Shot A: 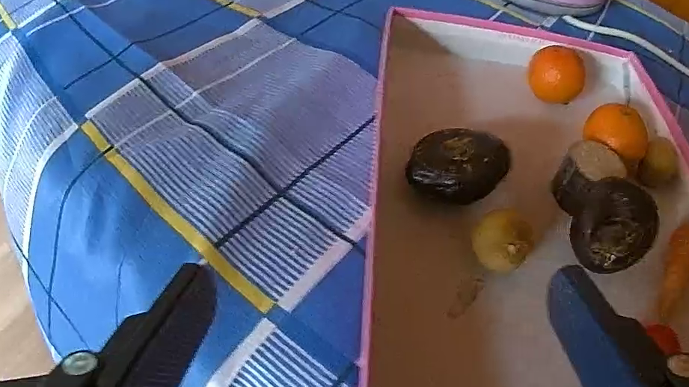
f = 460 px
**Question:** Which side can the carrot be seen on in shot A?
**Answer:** Right

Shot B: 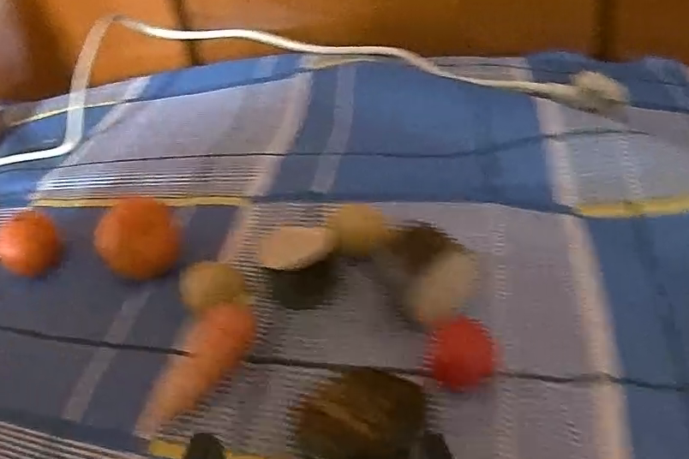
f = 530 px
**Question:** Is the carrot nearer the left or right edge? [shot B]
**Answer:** Left

